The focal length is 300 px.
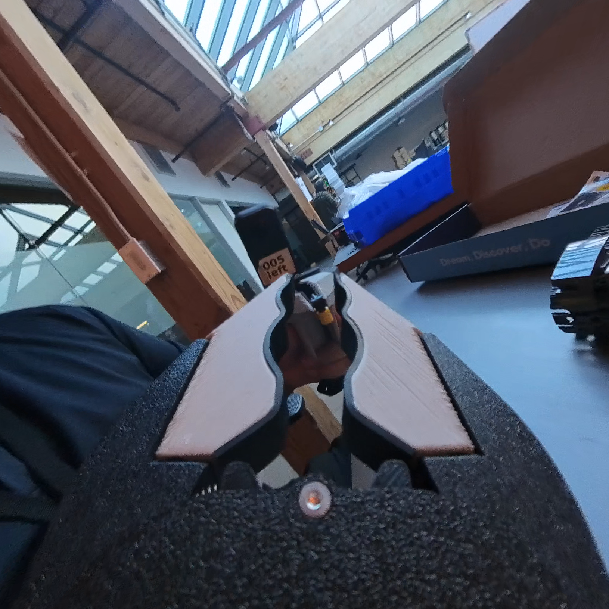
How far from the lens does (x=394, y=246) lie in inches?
31.18

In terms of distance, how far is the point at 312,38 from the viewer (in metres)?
4.528

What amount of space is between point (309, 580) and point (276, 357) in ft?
0.222

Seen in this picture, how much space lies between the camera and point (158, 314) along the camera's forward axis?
3.425 meters

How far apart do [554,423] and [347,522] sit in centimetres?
21.2

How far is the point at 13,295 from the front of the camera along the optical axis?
243.8 cm

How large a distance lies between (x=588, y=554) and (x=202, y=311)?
100.1 cm

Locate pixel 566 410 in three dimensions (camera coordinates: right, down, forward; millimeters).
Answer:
(173, 70, 189)

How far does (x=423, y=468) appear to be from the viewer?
0.060m

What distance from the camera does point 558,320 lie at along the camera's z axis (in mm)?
226

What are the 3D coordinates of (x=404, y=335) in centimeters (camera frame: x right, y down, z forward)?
(3.3, 1.0, 9.5)

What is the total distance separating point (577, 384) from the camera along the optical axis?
0.200 metres

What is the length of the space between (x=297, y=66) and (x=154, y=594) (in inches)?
232.57

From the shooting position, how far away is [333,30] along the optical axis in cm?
446.0

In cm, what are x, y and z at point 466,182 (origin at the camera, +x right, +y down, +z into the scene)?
(33.5, -24.9, 60.3)

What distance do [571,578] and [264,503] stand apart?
49 millimetres

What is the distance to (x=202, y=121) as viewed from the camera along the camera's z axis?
476.2 centimetres

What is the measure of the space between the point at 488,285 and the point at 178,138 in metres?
5.499
